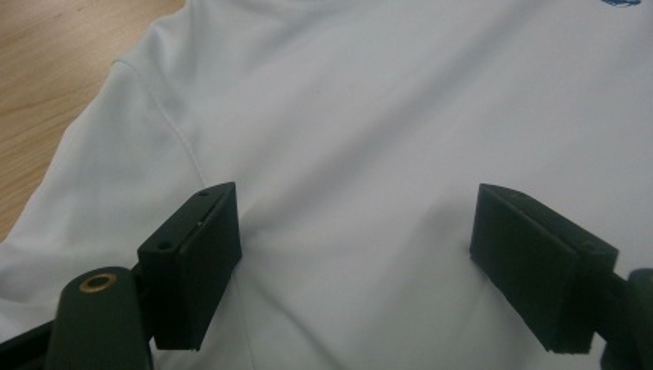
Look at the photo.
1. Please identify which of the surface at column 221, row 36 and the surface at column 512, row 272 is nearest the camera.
the surface at column 512, row 272
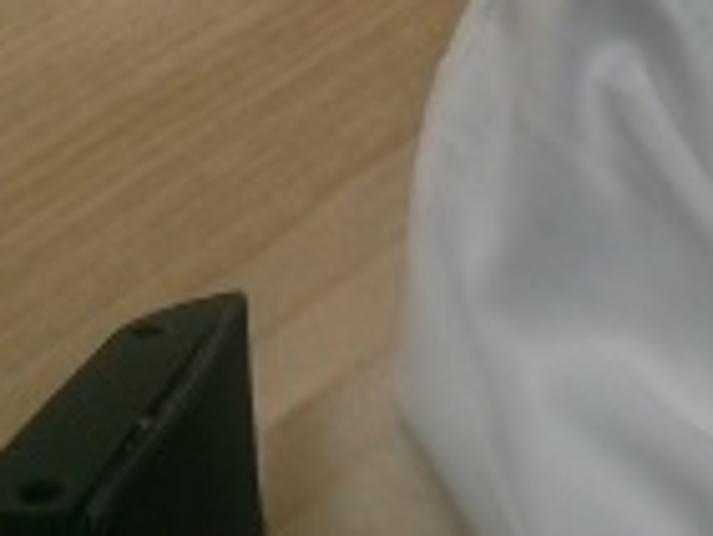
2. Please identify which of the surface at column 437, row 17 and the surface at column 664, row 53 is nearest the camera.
the surface at column 664, row 53
